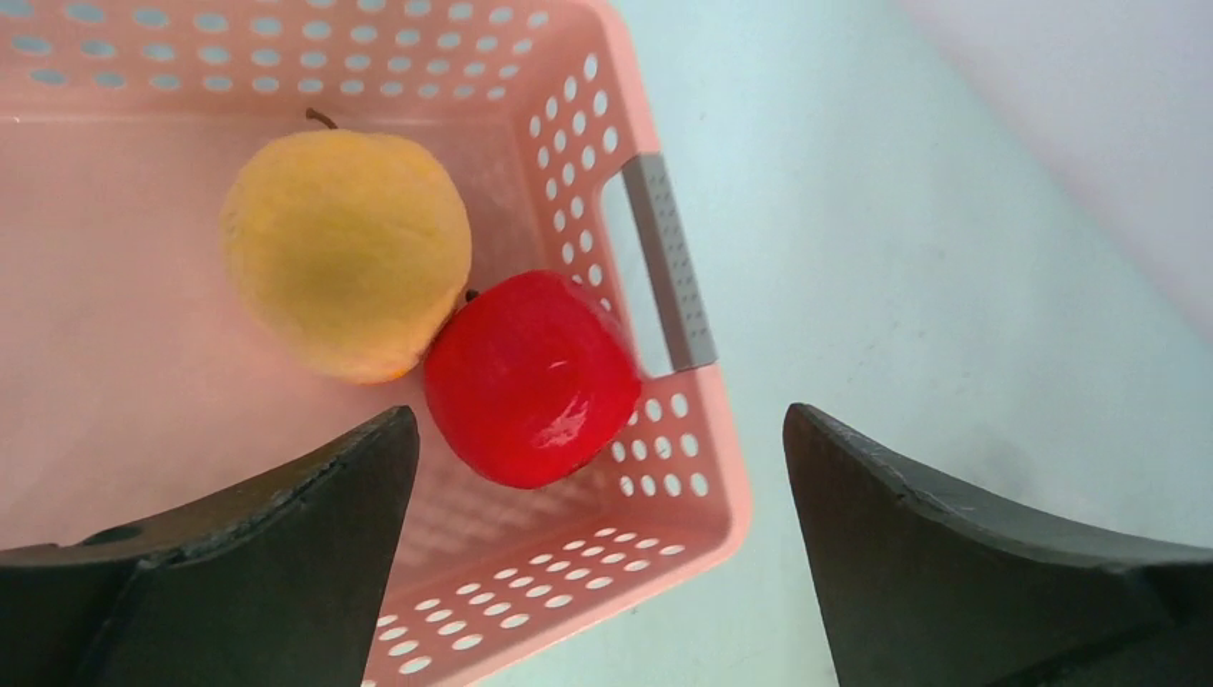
<question>Two claims: the orange-yellow fruit at (x=346, y=232) is to the left of the red fruit at (x=532, y=375), or the orange-yellow fruit at (x=346, y=232) is to the right of the red fruit at (x=532, y=375), from the camera's view. Which direction appears in the true claim: left or right?</question>
<answer>left</answer>
<question>Which way do you tap the orange-yellow fruit at (x=346, y=232), left or right in this view, to open the gap between it and the red fruit at (x=532, y=375)?</question>
<answer>left</answer>
